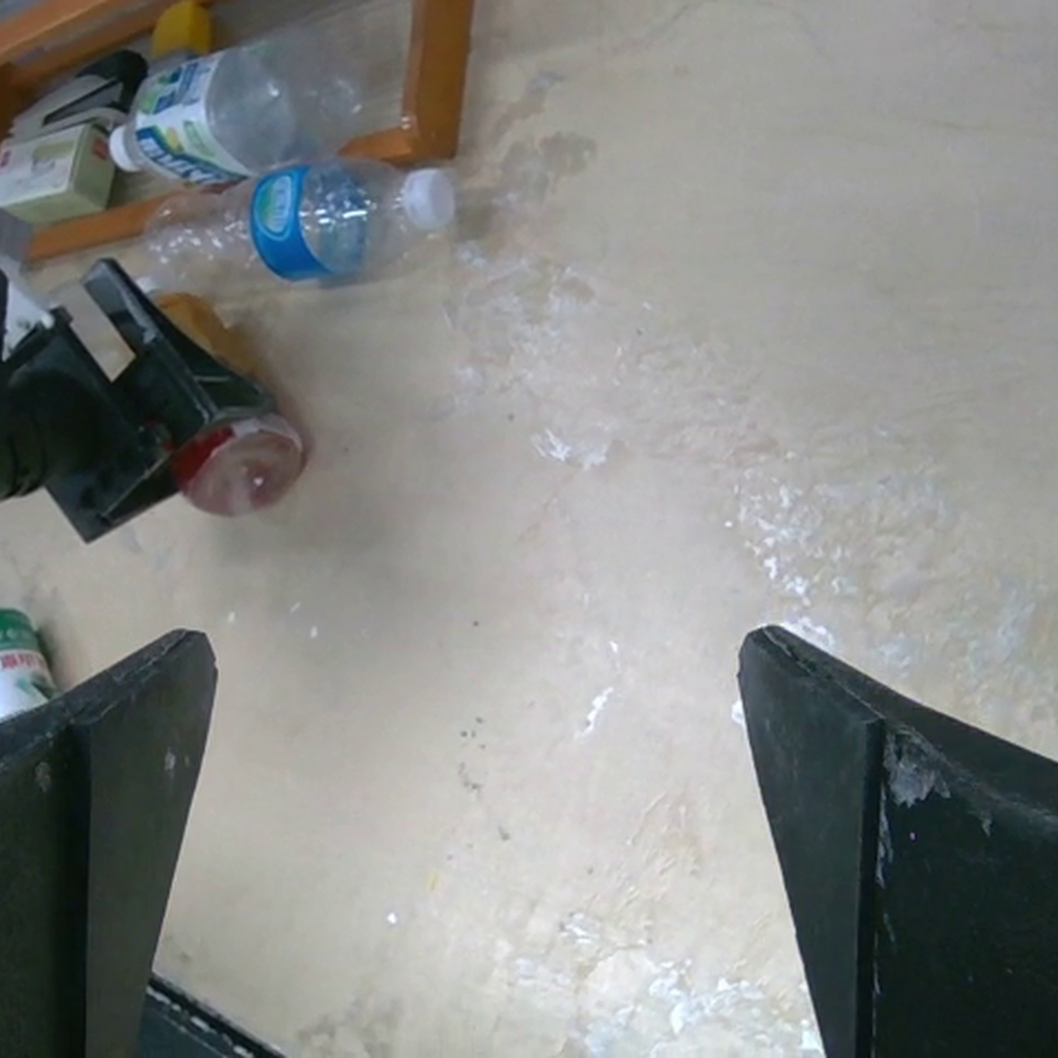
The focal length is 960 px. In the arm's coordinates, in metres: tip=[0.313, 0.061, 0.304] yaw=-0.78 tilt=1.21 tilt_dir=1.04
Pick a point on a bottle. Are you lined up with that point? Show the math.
Bottle: at (320, 221)
Spot straight below the gripper: (881, 719)
Offset right in the picture ≈ -0.260 m
Offset up in the picture ≈ 0.284 m
Picture right, in the arm's axes = (cos(yaw), sin(yaw)) = (cos(-0.78), sin(-0.78)) = (0.711, -0.703)
Picture up, in the arm's axes = (-sin(yaw), cos(yaw)) = (0.703, 0.711)
Move = offset right · picture right + offset up · picture up = -0.260 · (0.711, -0.703) + 0.284 · (0.703, 0.711) = (0.015, 0.385) m
Target = tip + move = (0.313, 0.061) + (0.015, 0.385) = (0.328, 0.446) m
Length of the move = √(0.015² + 0.385²) = 0.385 m
Lined up (within 0.02 m)? 0.385 ≥ 0.02, so no
